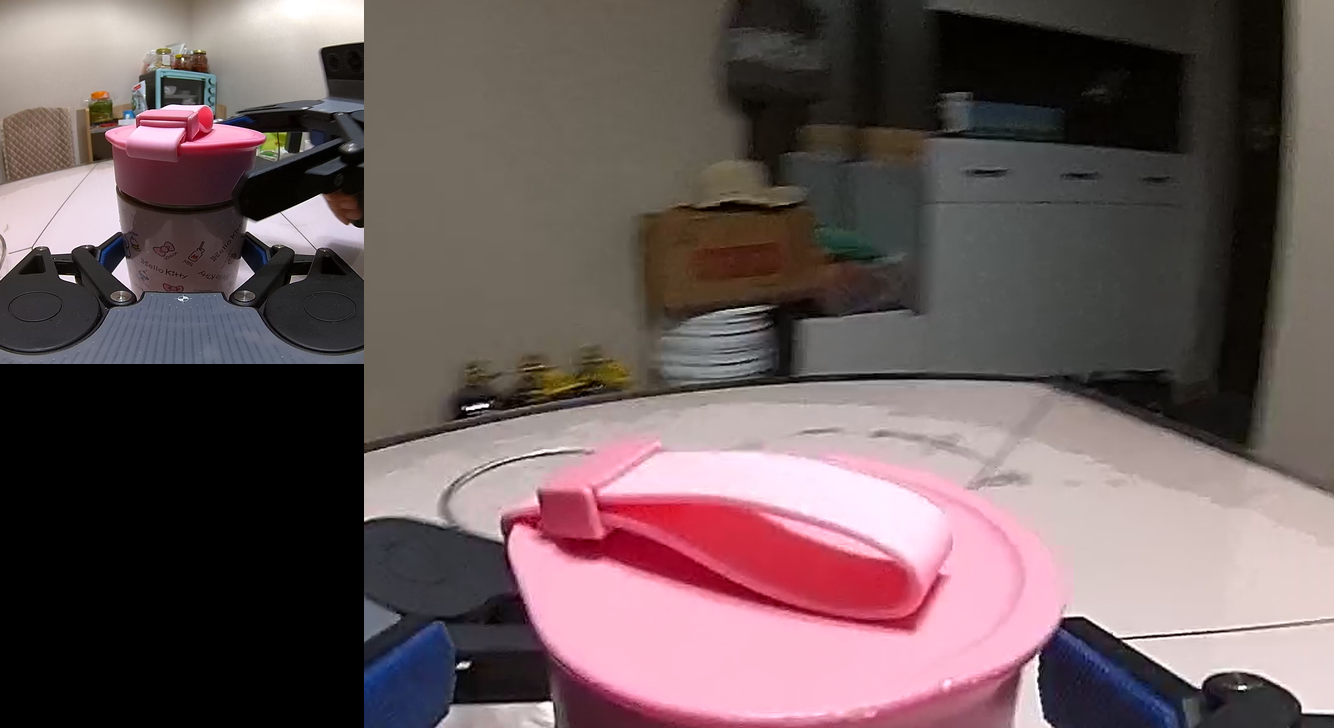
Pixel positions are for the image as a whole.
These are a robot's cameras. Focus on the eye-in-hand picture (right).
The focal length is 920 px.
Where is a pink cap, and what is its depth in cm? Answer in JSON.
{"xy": [782, 688], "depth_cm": 11.5}
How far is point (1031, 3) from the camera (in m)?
2.31
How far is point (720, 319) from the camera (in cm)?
220.8
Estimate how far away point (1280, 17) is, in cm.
240.3
